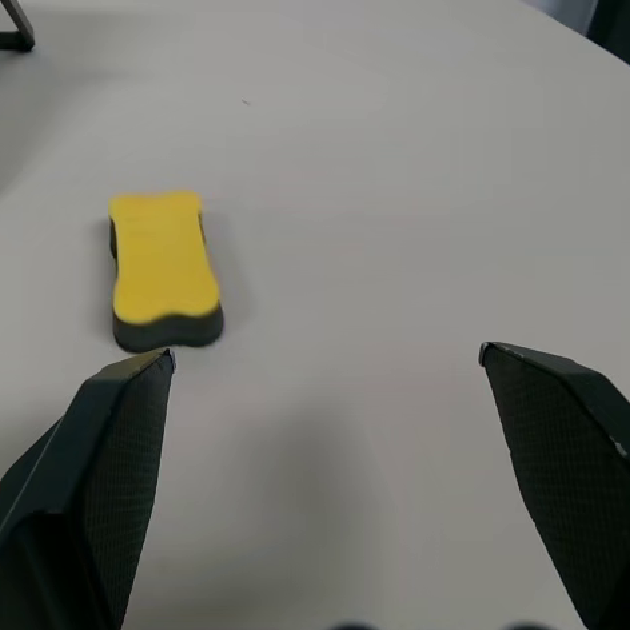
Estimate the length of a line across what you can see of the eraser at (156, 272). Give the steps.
Physical size: about 3.2 cm
Endpoints: (116, 275), (212, 269)
Size in pixels = sqrt((212 - 116)^2 + (275 - 269)^2) = 96 px
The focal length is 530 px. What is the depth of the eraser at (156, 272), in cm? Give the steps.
Distance = focal length * physical size / size in pixels = 530 * 3.2 / 96 = 17.7 cm
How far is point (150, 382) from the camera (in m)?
0.087
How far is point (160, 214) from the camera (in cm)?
19.6
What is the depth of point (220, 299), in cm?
19.4
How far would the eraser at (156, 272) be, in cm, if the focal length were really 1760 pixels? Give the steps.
Distance = focal length * physical size / size in pixels = 1760 * 3.2 / 96 = 58.7 cm
